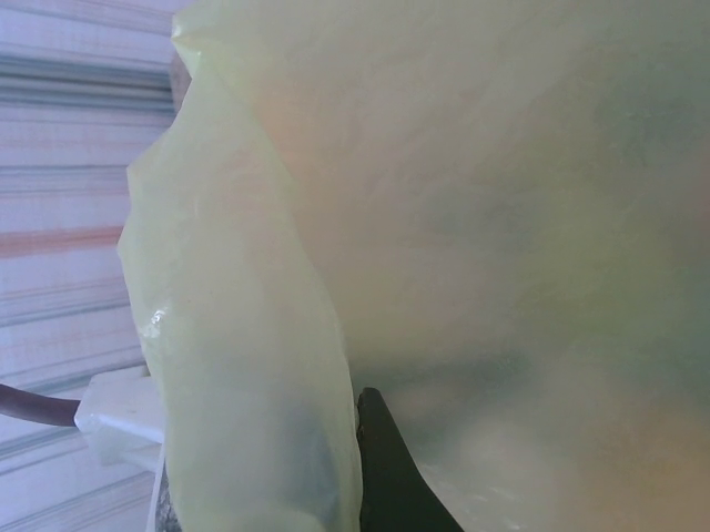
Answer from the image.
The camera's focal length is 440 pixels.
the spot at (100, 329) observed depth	27.7 in
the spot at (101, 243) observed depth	28.0 in
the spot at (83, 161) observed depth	27.7 in
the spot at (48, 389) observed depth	26.1 in
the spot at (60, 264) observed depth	26.8 in
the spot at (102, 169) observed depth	28.3 in
